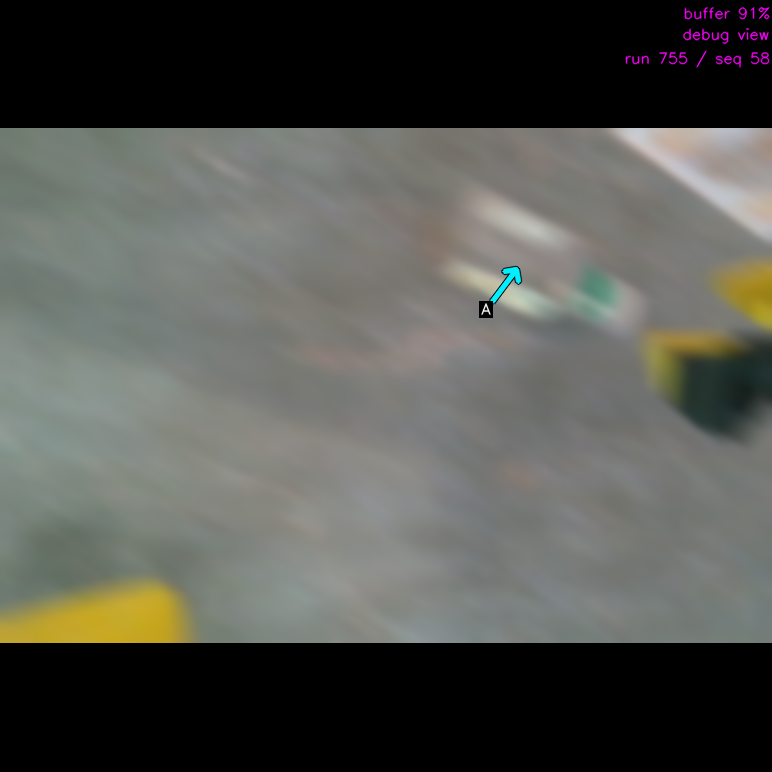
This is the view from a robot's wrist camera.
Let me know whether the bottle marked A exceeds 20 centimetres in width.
no
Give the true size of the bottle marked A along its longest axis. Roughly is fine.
17 centimetres
